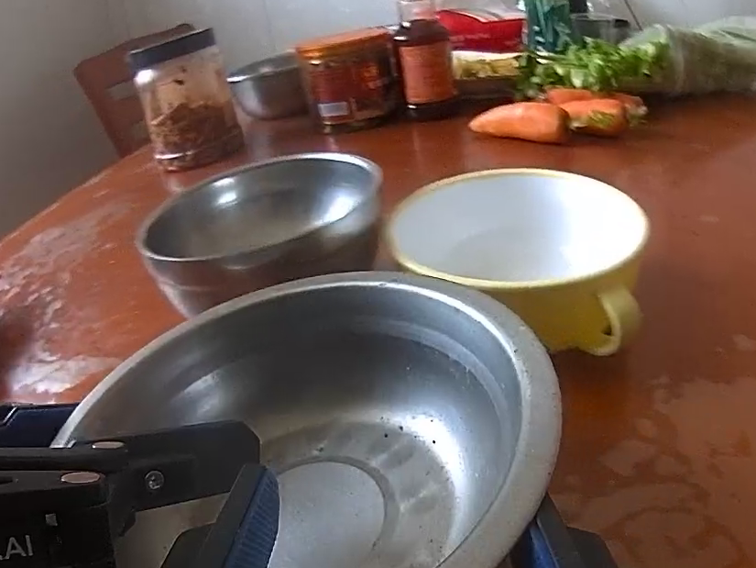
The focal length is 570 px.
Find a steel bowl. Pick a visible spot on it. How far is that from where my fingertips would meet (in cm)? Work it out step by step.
Where the fingertips would meet: at (397, 487), depth: about 12.9 cm
Steel bowl: at (263, 224), depth: about 29.1 cm
Ahead = object depth - fingertip depth = 29.1 - 12.9 = 16.2 cm
Right of the fingertips: about -7.0 cm
Down from the fingertips: about -9.3 cm
Distance = sqrt(ahead^2 + right^2 + down^2) = sqrt(16.2^2 + (-7.0)^2 + (-9.3)^2) = 19.9 cm
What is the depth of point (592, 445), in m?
0.189
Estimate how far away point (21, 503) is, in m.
0.074
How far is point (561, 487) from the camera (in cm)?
17.7
